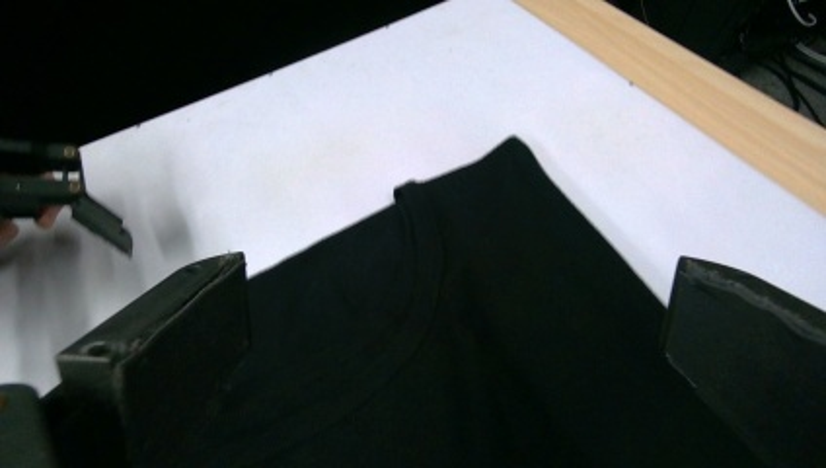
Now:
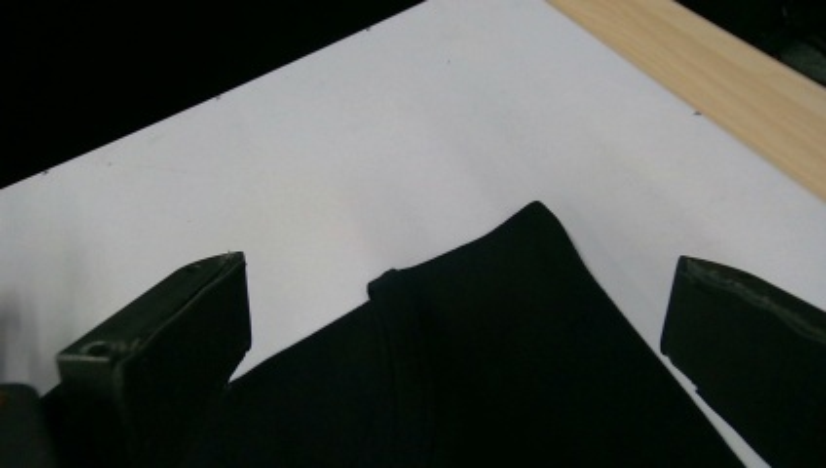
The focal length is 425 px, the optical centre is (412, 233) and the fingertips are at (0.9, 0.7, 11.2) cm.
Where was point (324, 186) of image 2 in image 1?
[358, 132]
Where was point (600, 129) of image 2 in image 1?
[561, 93]
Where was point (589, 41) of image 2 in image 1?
[554, 36]
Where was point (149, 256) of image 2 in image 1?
[226, 180]
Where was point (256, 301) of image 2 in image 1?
[308, 207]
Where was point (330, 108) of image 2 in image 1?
[359, 80]
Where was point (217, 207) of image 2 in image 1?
[276, 147]
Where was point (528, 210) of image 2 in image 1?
[507, 142]
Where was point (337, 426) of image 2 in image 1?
[371, 280]
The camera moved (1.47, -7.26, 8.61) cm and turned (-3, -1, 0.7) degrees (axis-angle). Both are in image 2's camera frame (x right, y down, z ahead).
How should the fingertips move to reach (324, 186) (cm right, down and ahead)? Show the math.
In image 1: (358, 132)
Lens distortion: small
With the camera's turn undone = (358, 132) rotated by (3, 1, -0.7) degrees = (363, 109)
Parallax in y = 109 − 186 = -77 px
Pixels from centre = 109 − 233 = -124 px
Depth = (focal length × move down − pixels from centre × move ahead) ÷ parallax = (425 × (-7.26) − (-124) × 8.61) ÷ (-77) = (-3085.5 − (-1067.64)) ÷ (-77) = -2017.86 ÷ (-77) = 26.2 cm
Right of the camera = (x − centre x) × depth ÷ focal length = (324 − 412) × 26.2 ÷ 425 = -5.4 cm
Down from the camera = (y − centre y) × depth ÷ focal length = (186 − 233) × 26.2 ÷ 425 = -2.9 cm
Offset = (right, down, depth) − fingertips = (-5.4, -2.9, 26.2) − (0.9, 0.7, 11.2) = (-6.3, -3.6, 15.0) cm
Between the fingers? no
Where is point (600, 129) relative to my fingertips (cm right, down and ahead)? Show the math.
In image 1: (561, 93)
Lens distortion: small
With the camera's turn undone = (561, 93) rotated by (3, 1, -0.7) degrees = (570, 65)
Parallax in y = 65 − 129 = -64 px
Pixels from centre = 65 − 233 = -168 px
Depth = (focal length × move down − pixels from centre × move ahead) ÷ parallax = (425 × (-7.26) − (-168) × 8.61) ÷ (-64) = (-3085.5 − (-1446.48)) ÷ (-64) = -1639.02 ÷ (-64) = 25.6 cm
Right of the camera = (x − centre x) × depth ÷ focal length = (600 − 412) × 25.6 ÷ 425 = 11.3 cm
Down from the camera = (y − centre y) × depth ÷ focal length = (129 − 233) × 25.6 ÷ 425 = -6.3 cm
Offset = (right, down, depth) − fingertips = (11.3, -6.3, 25.6) − (0.9, 0.7, 11.2) = (10.4, -7.0, 14.4) cm
Between the fingers? no
